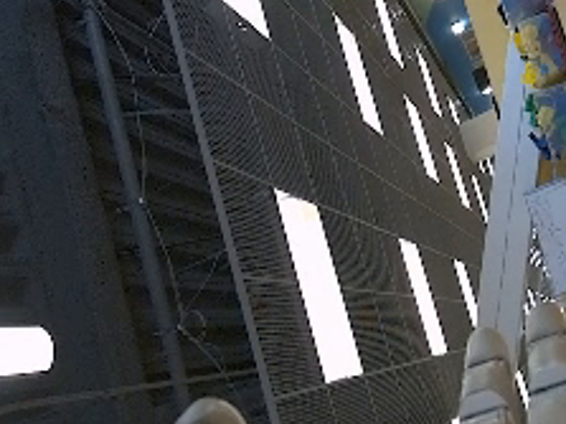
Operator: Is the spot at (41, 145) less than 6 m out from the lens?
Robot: yes
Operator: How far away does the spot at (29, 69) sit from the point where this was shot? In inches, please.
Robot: Close to 118.2 in.
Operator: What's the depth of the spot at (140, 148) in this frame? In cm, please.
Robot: The camera is 326.4 cm from the spot at (140, 148).
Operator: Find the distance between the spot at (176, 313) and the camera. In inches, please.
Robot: Somewhere near 118.8 in.
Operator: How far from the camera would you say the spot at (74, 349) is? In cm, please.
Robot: Its depth is about 260.8 cm.
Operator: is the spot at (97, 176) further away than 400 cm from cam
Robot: no
